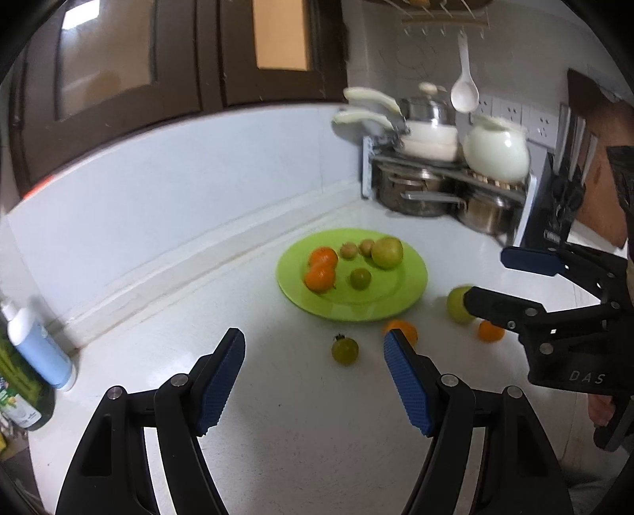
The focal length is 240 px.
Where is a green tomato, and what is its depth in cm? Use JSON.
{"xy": [344, 351], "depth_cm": 22.9}
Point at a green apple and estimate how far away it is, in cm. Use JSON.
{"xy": [457, 305], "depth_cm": 25.1}
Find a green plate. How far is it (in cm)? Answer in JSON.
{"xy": [404, 293], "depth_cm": 30.0}
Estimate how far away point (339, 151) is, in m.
0.507
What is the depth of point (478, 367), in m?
0.210
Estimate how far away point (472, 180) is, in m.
0.378
